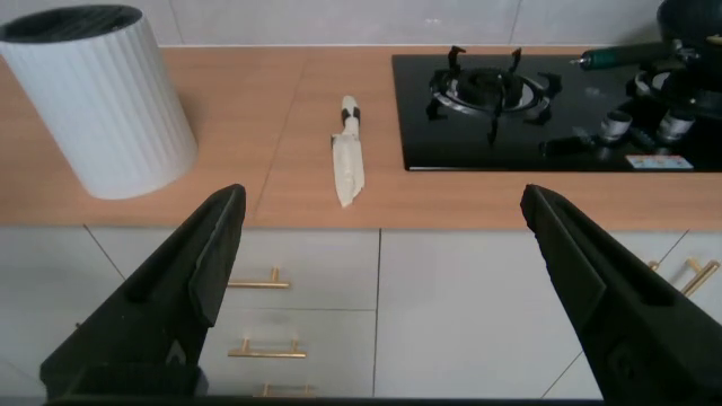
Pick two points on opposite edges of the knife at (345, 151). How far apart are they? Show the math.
Actual span: about 4.1 cm
Endpoints: (333, 152), (361, 150)
Apparent span = sqrt((361 - 333)^2 + (152 - 150)^2) = 28 px
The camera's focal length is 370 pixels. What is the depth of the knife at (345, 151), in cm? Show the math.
Distance = focal length * actual span / apparent span = 370 * 4.1 / 28 = 54.2 cm
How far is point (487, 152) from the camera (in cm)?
54.3
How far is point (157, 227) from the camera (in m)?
0.462
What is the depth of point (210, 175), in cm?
51.9
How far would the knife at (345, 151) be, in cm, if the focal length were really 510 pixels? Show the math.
Distance = focal length * actual span / apparent span = 510 * 4.1 / 28 = 74.7 cm
